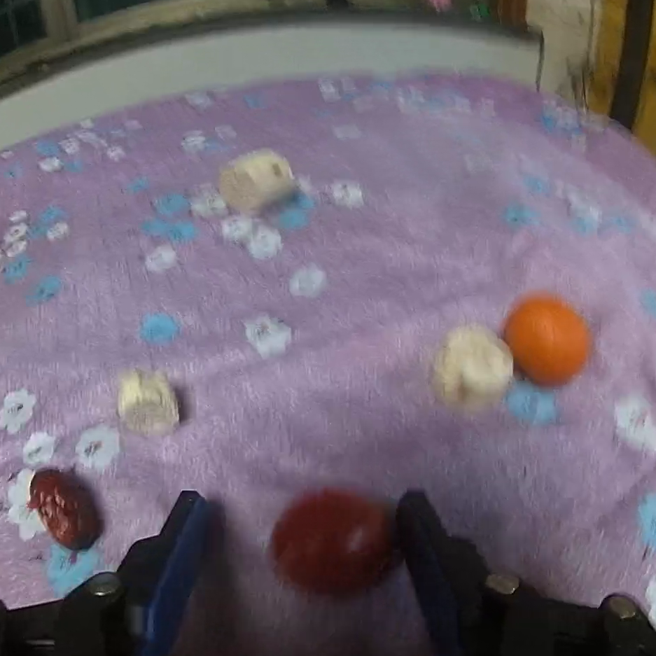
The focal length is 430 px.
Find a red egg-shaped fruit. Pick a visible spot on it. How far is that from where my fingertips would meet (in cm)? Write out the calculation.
Where the fingertips would meet: pixel (301, 500), depth: about 13.1 cm
Red egg-shaped fruit: pixel (331, 545), depth: about 9.7 cm
Ahead = object depth - fingertip depth = 9.7 - 13.1 = -3.4 cm
Right of the fingertips: about 0.7 cm
Down from the fingertips: about 0.2 cm
Straight-line distance = sqrt(ahead^2 + right^2 + down^2) = sqrt((-3.4)^2 + 0.7^2 + 0.2^2) = 3.5 cm
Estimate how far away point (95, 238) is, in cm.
23.4
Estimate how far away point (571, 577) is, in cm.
10.2
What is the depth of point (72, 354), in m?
0.171
